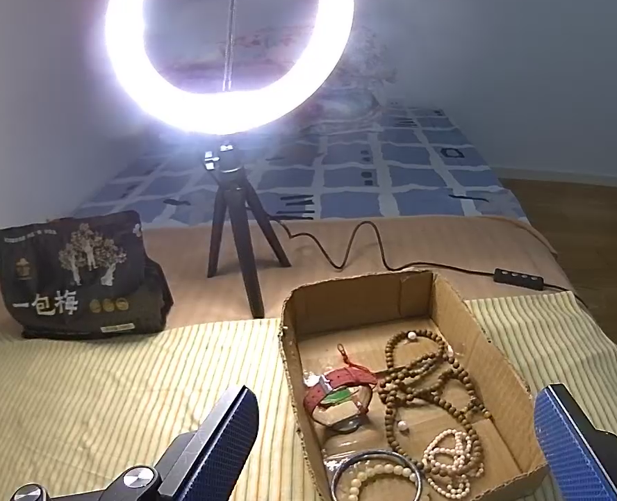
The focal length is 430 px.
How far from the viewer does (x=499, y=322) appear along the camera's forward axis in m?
0.445

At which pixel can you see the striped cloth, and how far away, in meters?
(93,411), 0.389 meters

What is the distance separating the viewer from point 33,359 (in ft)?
1.491

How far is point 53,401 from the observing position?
15.76 inches

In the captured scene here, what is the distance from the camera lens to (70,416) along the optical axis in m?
0.382

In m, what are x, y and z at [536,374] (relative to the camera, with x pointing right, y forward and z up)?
(0.224, 0.371, -0.124)

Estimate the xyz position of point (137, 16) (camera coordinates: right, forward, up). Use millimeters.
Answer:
(-188, 372, 239)

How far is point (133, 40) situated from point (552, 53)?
1.676m

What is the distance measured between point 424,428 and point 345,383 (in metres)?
0.086

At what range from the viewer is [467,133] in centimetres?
166.6

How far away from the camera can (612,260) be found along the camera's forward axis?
1132 mm

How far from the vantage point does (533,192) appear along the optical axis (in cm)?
160.6

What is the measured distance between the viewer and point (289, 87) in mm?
437

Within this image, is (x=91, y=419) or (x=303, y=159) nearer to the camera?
(x=91, y=419)

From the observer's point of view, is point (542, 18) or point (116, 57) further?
point (542, 18)

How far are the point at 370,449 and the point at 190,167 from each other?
0.901 meters

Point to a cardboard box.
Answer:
(496, 370)

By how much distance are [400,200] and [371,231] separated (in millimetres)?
157

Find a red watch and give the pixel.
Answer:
[340, 387]

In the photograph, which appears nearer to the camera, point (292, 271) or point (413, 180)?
point (292, 271)
